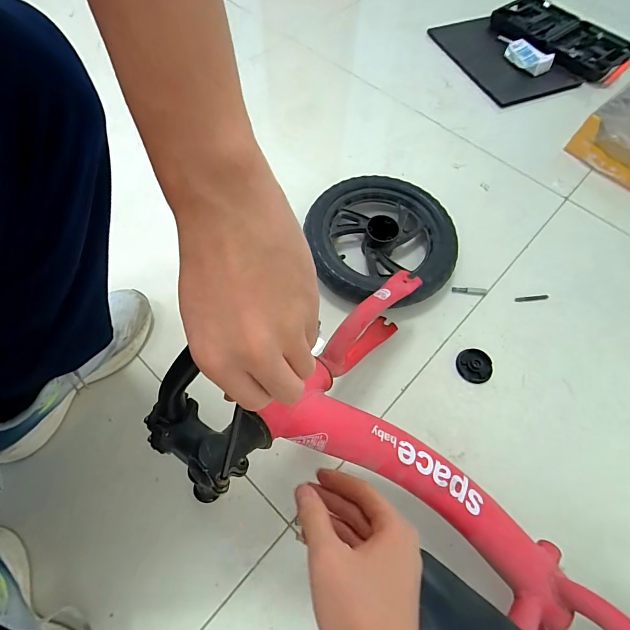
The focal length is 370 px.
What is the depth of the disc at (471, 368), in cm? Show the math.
Endpoints: (455, 365), (492, 365)
Real size ≈ 5.9 cm
Size in the image = 492 - 455 = 37 px
Depth = focal length * real size / size in the image = 370 * 5.9 / 37 = 59.0 cm
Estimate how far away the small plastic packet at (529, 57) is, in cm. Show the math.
Endpoints: (506, 47), (550, 68)
Real size ≈ 12.2 cm
Size in the image = sqrt((550 - 506)^2 + (68 - 47)^2) = 49 px
Depth = focal length * real size / size in the image = 370 * 12.2 / 49 = 92.1 cm
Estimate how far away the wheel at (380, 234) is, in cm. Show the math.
Endpoints: (306, 239), (457, 239)
Real size ≈ 26.9 cm
Size in the image = 457 - 306 = 151 px
Depth = focal length * real size / size in the image = 370 * 26.9 / 151 = 65.9 cm
